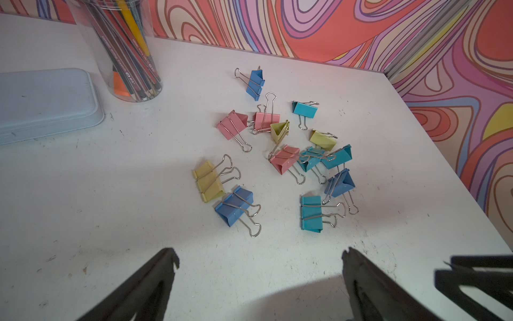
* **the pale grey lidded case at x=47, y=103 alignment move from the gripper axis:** left by 27.4 cm, up by 4.2 cm
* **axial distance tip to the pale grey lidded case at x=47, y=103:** 17.7 cm
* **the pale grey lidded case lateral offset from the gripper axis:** left by 27.4 cm
